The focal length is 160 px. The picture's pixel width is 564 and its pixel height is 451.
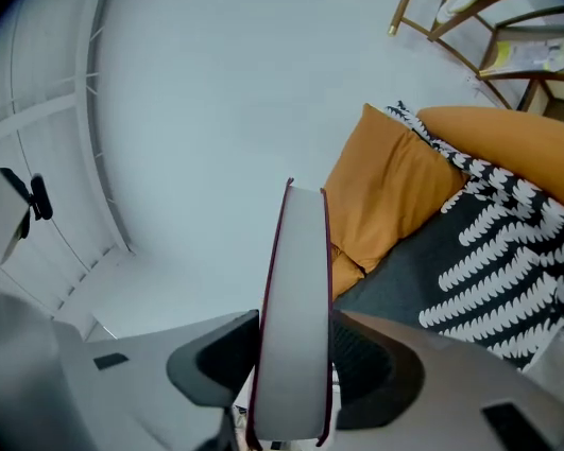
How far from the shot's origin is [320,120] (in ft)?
1.988

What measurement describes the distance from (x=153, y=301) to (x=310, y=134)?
2.483 m

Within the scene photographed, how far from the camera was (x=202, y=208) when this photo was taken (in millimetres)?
1099

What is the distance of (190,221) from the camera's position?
1.217m

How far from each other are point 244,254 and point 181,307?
138.2 cm

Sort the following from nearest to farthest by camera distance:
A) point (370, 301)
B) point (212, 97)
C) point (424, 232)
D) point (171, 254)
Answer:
1. point (424, 232)
2. point (370, 301)
3. point (212, 97)
4. point (171, 254)

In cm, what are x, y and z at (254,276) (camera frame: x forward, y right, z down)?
(139.9, -25.2, 45.6)

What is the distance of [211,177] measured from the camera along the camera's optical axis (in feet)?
3.051

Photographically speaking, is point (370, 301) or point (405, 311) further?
point (370, 301)

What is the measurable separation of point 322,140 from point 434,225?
54.6cm

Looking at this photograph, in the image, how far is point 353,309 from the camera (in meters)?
0.606

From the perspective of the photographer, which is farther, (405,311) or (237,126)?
(237,126)

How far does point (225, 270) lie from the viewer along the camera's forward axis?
1.485 metres

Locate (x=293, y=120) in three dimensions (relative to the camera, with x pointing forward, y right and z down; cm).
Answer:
(63.7, 4.5, -45.9)

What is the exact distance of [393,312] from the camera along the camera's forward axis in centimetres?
39.3

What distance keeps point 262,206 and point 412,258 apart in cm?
77.7

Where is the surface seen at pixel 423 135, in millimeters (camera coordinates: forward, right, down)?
(401, 479, -323)

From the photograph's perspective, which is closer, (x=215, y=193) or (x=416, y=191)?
(x=416, y=191)

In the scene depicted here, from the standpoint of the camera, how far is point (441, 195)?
34.1 cm

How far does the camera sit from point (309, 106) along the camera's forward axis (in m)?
0.585

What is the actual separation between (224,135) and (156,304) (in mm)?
2170

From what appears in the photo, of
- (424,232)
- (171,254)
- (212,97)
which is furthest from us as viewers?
(171,254)

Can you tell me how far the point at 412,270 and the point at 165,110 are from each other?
1.419 metres
